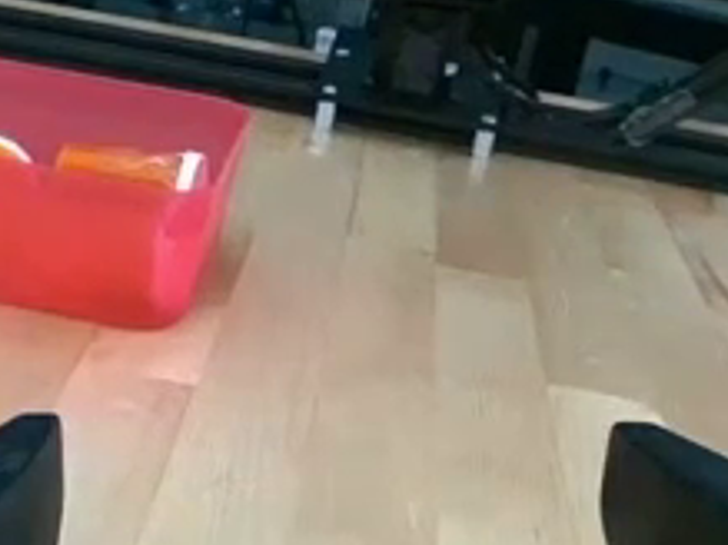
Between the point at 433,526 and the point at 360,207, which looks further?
the point at 360,207

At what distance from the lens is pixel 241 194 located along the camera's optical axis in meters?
0.583

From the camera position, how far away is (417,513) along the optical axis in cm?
36.7

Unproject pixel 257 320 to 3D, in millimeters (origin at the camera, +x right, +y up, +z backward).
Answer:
(-47, -21, -464)

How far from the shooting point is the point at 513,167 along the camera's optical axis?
70.8cm

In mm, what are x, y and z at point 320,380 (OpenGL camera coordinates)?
(-18, -43, -429)

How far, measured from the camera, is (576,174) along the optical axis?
0.724 m

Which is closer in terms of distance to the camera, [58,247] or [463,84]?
[58,247]

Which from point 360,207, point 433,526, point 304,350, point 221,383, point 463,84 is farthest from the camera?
point 463,84

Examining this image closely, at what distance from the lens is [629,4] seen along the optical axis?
1.073m

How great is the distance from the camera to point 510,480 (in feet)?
1.297

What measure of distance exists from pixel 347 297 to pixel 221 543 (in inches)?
7.36

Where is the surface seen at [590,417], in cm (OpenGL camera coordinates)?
(9.0, -5.9, -44.9)

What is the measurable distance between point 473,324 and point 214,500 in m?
0.188

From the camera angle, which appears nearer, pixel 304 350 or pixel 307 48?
pixel 304 350

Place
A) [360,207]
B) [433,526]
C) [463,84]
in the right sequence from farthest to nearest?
[463,84] > [360,207] > [433,526]

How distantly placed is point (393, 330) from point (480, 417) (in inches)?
2.61

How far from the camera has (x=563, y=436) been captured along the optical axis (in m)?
0.431

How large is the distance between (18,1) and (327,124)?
282mm

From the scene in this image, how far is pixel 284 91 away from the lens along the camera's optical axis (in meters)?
0.730

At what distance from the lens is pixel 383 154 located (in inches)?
27.07

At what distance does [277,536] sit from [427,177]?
0.359 m

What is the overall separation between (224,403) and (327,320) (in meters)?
0.088
